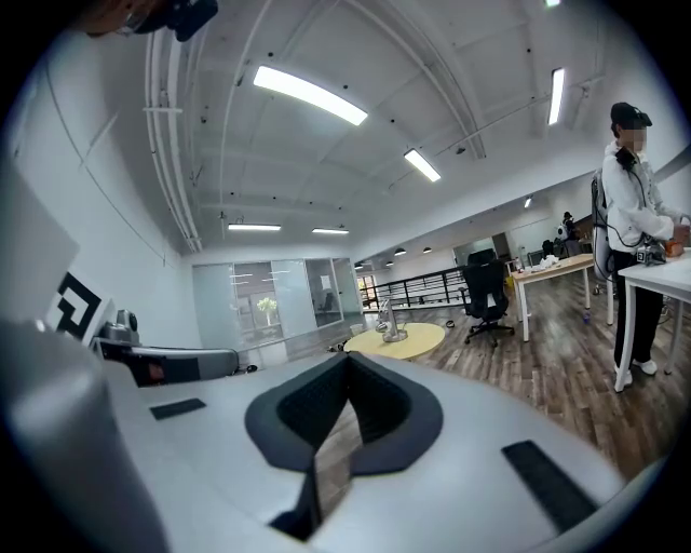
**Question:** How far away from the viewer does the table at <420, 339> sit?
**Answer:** 0.80 m

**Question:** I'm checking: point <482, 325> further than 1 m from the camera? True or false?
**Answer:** True

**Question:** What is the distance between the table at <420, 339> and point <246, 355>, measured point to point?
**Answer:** 4.04 m

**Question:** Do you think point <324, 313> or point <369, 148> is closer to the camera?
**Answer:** Point <369, 148>

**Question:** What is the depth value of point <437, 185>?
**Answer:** 3.72 m

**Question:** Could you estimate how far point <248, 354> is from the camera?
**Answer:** 3.30 m

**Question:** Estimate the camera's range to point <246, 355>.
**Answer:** 3.26 m

